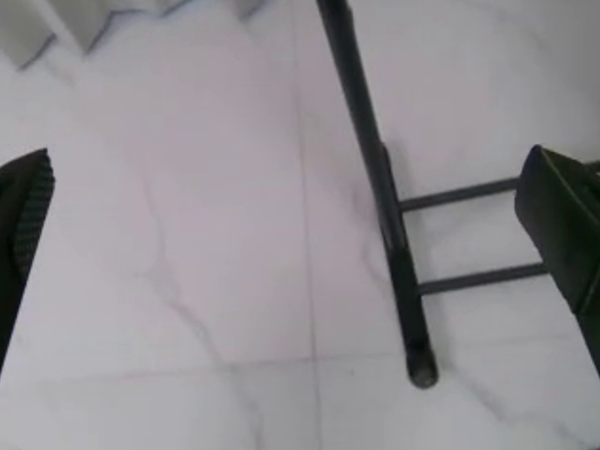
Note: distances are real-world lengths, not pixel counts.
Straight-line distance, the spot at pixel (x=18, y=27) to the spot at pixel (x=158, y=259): sixty-six centimetres.
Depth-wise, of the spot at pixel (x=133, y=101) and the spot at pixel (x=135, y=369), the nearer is the spot at pixel (x=135, y=369).
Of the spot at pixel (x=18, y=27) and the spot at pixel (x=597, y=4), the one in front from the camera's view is the spot at pixel (x=597, y=4).
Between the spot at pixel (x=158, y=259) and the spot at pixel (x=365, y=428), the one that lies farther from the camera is the spot at pixel (x=158, y=259).
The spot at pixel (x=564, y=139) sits one hundred centimetres from the camera.
